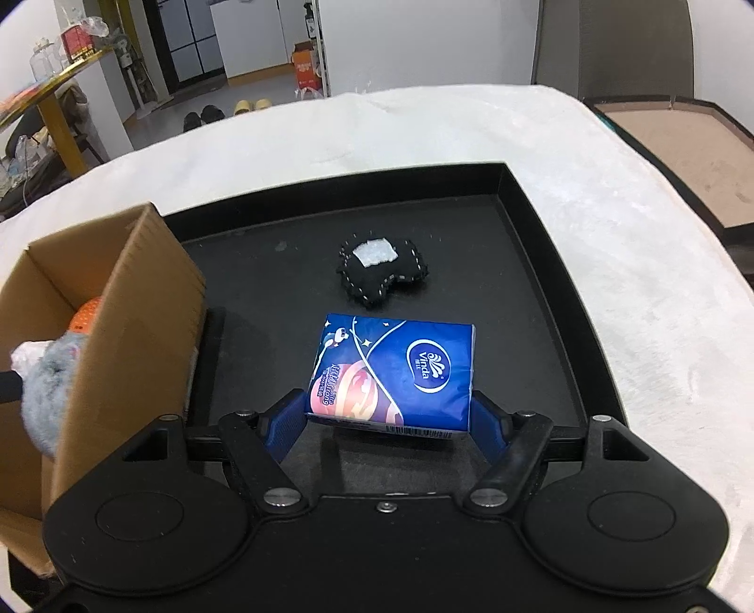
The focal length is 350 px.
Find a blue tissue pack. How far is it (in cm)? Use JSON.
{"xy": [386, 375], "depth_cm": 12.8}
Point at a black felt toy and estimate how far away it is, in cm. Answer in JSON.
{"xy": [394, 260], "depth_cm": 22.6}
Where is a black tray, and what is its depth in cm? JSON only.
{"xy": [265, 250], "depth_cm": 26.5}
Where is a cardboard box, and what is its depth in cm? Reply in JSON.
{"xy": [127, 258], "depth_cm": 13.6}
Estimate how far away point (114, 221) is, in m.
0.168
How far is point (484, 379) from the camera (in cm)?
19.4
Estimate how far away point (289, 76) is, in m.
1.930
